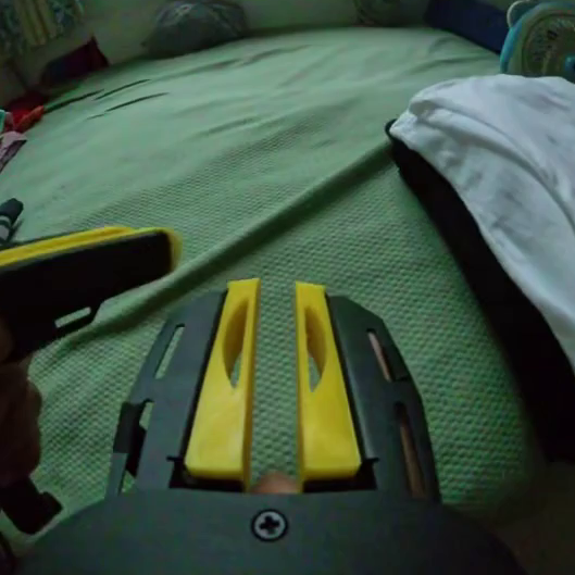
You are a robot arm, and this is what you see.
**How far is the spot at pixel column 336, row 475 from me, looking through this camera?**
6.0 centimetres.

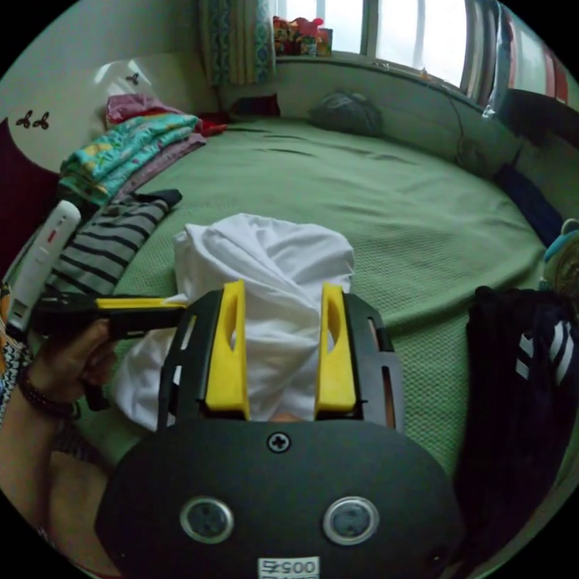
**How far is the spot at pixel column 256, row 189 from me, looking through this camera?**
47.1 centimetres.

